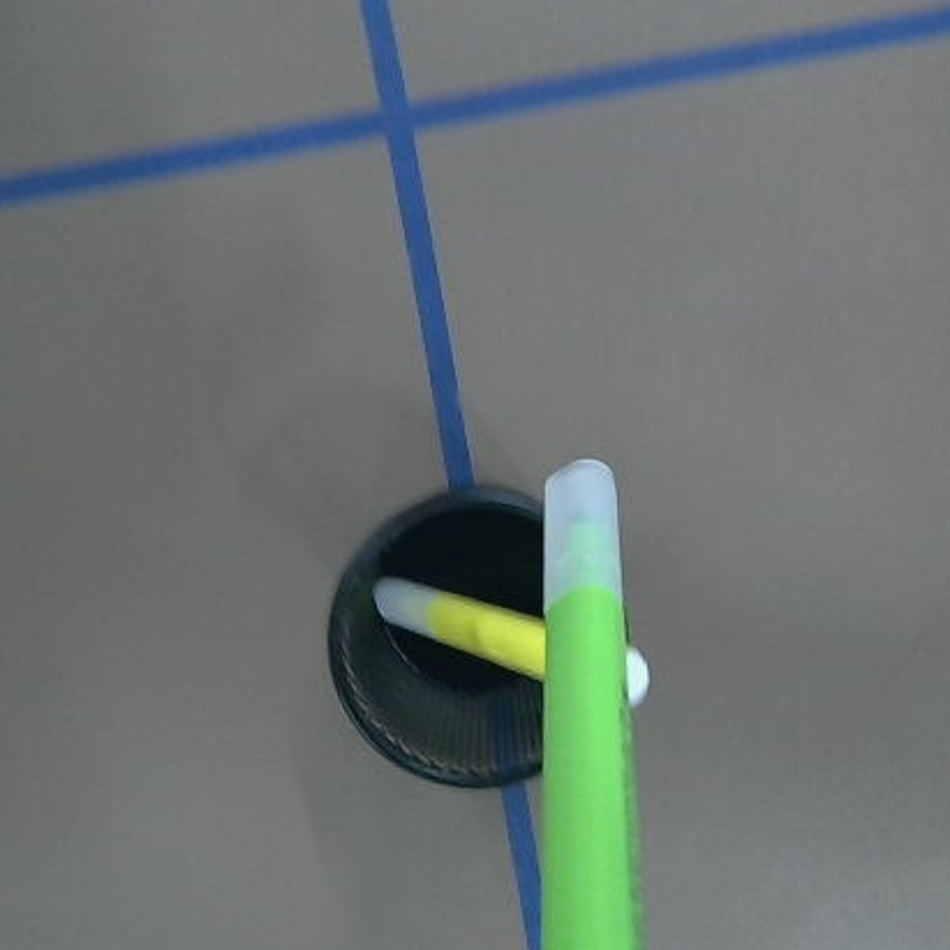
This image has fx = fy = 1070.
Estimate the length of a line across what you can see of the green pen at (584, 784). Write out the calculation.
Actual span ≈ 1.4 cm
Edges: (544, 784), (632, 784)
Apparent span = 632 - 544 = 88 px
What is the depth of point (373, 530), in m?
0.440
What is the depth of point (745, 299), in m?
0.438
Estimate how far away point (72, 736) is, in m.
0.446
